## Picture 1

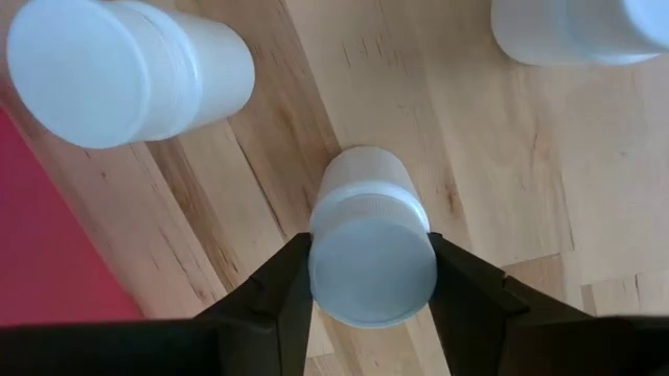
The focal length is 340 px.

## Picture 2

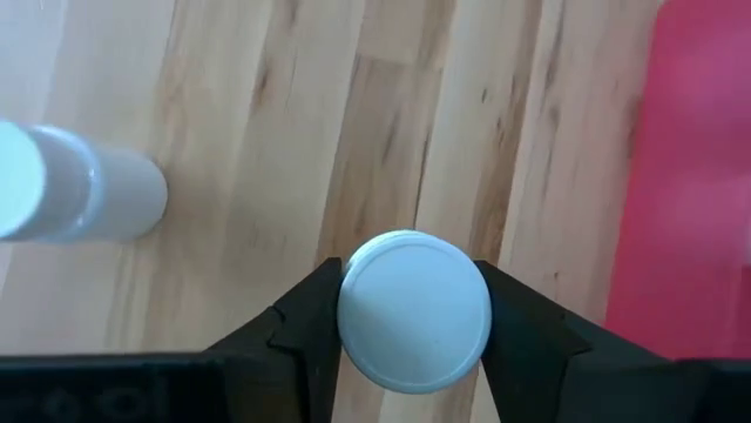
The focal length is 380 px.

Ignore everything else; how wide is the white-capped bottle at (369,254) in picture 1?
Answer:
3.1 centimeters
